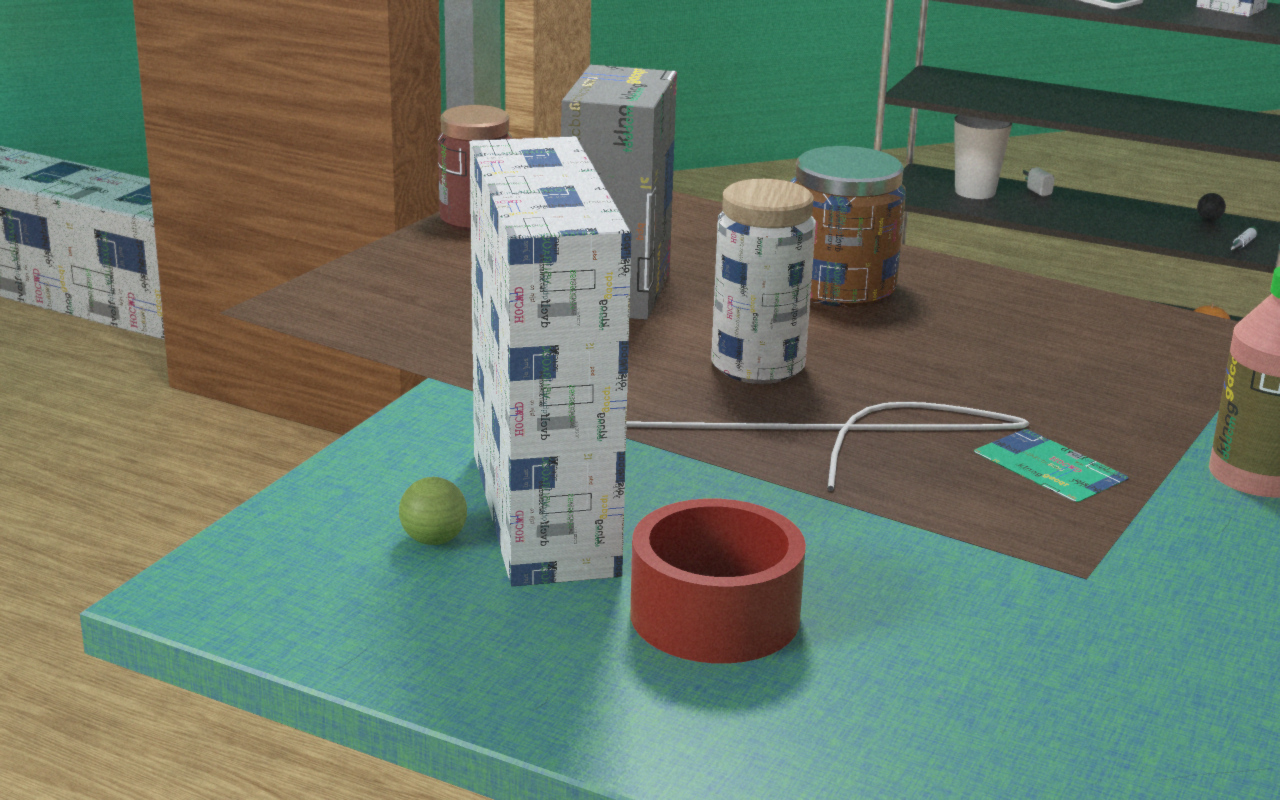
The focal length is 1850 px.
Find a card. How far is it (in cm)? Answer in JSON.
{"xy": [1051, 465], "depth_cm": 119.4}
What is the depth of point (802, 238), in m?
1.25
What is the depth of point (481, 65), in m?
3.68
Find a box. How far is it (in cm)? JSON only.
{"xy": [549, 357], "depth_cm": 98.8}
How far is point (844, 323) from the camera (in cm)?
139.5
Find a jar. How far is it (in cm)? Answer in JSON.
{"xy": [853, 223], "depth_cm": 138.7}
